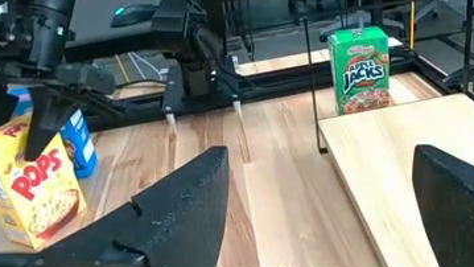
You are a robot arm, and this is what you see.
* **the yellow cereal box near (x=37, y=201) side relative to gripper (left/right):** left
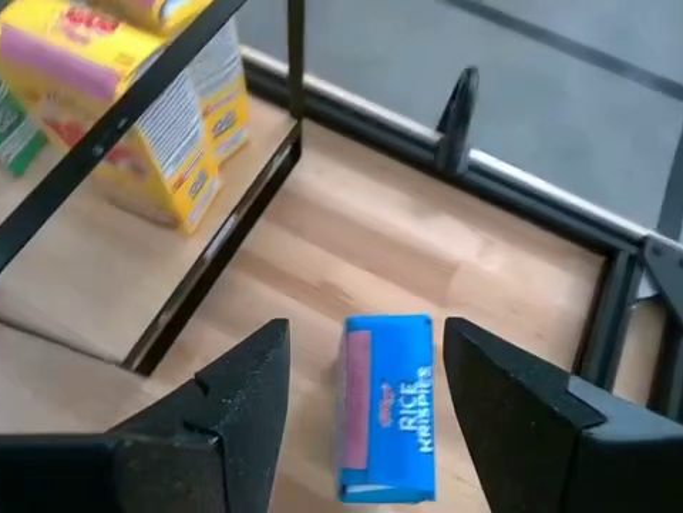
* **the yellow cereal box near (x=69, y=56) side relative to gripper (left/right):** left
